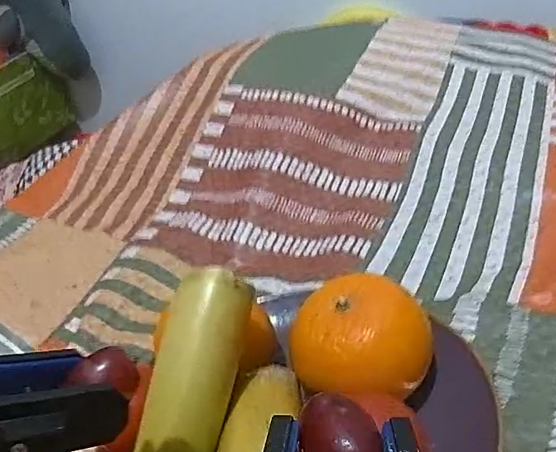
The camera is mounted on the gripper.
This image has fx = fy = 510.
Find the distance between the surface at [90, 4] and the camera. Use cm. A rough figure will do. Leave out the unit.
140

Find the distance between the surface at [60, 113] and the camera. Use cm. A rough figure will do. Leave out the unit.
155

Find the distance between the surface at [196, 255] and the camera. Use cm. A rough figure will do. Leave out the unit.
39

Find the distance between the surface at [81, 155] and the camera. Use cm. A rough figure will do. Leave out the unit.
50

